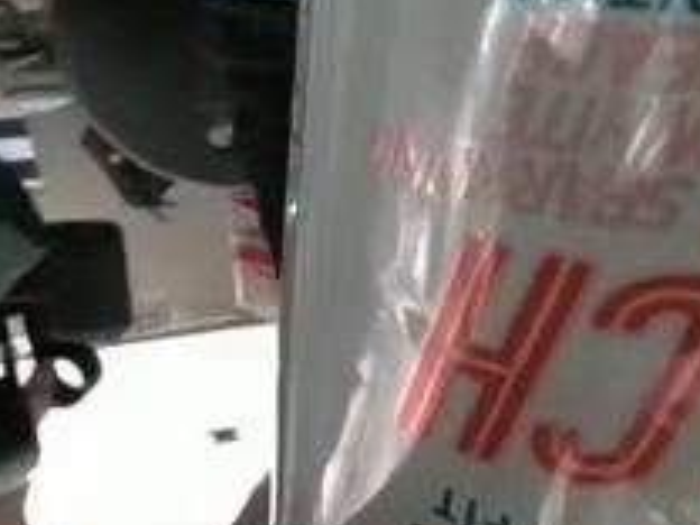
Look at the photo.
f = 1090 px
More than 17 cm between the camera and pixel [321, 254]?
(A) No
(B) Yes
A

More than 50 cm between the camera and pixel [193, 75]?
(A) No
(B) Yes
B

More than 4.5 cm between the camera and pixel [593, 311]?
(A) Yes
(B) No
A

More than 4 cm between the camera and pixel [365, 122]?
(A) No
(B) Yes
B

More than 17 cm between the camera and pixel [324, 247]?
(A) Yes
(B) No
B

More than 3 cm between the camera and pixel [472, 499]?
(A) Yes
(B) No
A

